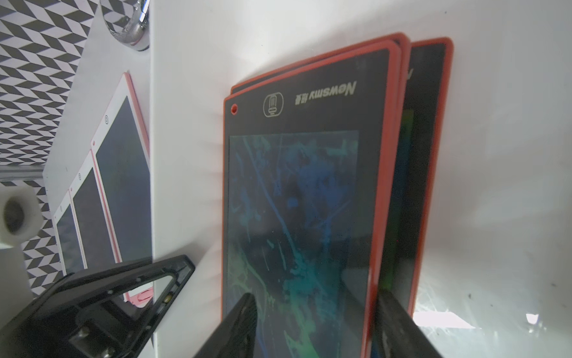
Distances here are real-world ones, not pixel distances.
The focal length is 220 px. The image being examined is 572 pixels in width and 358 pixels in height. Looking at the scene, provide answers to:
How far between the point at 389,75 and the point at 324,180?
0.047 metres

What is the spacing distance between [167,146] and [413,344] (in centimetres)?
16.2

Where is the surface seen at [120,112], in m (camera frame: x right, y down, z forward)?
(-0.227, -0.085, 0.303)

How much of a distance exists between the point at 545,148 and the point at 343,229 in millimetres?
88

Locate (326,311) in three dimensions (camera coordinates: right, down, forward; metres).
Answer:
(0.019, 0.058, 0.103)

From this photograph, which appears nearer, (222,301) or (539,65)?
(539,65)

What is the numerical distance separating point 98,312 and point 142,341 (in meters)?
0.033

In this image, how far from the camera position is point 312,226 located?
0.350 ft

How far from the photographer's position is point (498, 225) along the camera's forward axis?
0.096m

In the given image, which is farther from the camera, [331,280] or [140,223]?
[140,223]

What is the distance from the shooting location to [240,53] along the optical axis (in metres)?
0.163

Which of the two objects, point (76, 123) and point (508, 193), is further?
point (76, 123)

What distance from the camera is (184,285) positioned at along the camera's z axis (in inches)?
6.50

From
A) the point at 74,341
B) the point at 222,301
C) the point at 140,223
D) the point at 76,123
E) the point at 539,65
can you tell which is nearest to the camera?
the point at 539,65

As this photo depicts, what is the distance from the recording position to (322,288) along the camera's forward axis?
0.104 m

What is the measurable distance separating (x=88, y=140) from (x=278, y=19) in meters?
0.435

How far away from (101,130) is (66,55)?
7.16 inches

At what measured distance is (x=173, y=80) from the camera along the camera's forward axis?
0.144 m

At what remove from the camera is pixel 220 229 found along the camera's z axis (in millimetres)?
185

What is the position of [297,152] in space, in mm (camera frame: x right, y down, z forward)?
(7, -13, 112)

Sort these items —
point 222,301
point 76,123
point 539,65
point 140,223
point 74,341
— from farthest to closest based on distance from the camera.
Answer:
point 76,123 > point 140,223 > point 222,301 > point 74,341 > point 539,65

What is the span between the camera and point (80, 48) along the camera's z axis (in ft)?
1.303

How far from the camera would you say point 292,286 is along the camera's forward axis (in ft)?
0.387
